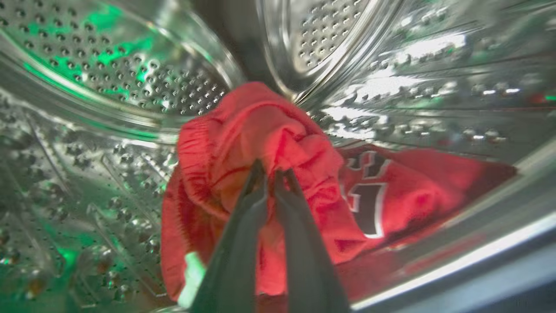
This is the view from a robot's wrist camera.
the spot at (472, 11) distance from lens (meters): 0.227
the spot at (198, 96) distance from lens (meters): 0.345
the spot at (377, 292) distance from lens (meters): 0.139
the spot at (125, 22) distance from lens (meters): 0.259
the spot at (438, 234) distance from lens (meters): 0.148
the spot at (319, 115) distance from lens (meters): 0.367
